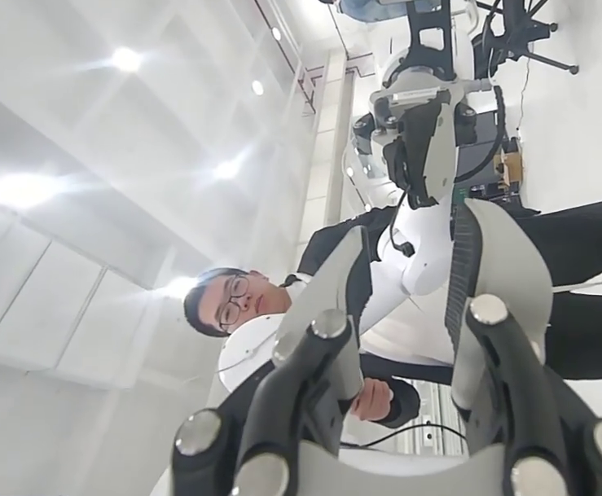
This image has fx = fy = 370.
(1) Checking: how far is pixel <173, 127> from my camera right now?
Solution: 15.9 feet
(2) Checking: how far is pixel <53, 445> from my camera right now?
Solution: 13.5 feet
(3) Checking: how far is pixel <23, 39> from my camera right now?
Solution: 12.8 feet
(4) Checking: how far is pixel <34, 438> from my camera right now?
Solution: 13.3 feet
(5) Checking: how far is pixel <251, 132> from my camera right now?
Solution: 18.4 feet
(6) Checking: how far is pixel <18, 421> from my camera right now?
Solution: 13.0 feet
